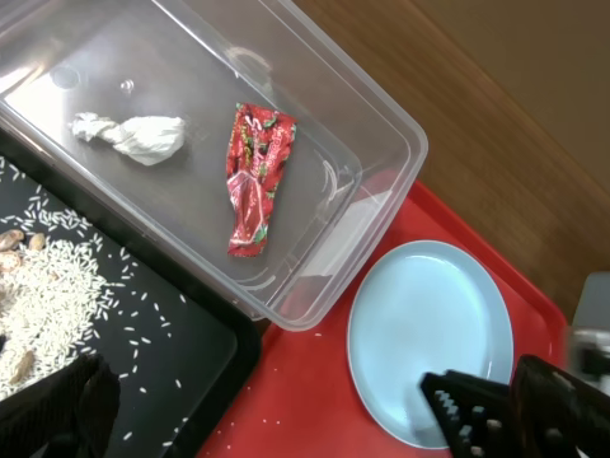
If something struck the black tray located at <207, 356> on its left as seen in the photo, would the black tray located at <207, 356> move toward the edge or the middle of the frame?

The middle.

Which border of the frame, right or left, lies furthest from the black tray located at <207, 356>?

Right.

